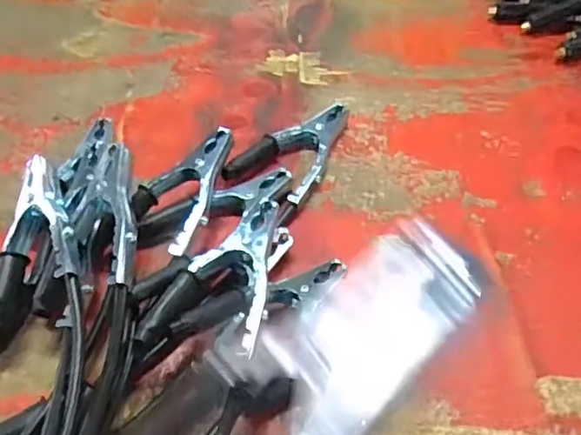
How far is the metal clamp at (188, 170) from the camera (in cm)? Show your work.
Endpoints: (231, 131), (139, 224)
Real size ~ 11.6 cm
Size in the image = sqrt((231 - 139)**2 + (224 - 131)**2) = 131 px
Focal length ~ 560 px
Depth = focal length * real size / size in the image = 560 * 11.6 / 131 = 49.6 cm
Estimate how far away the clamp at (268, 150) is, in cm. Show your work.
Endpoints: (223, 178), (347, 110)
Real size ~ 13.7 cm
Size in the image = sqrt((347 - 223)**2 + (178 - 110)**2) = 141 px
Depth = focal length * real size / size in the image = 560 * 13.7 / 141 = 54.4 cm
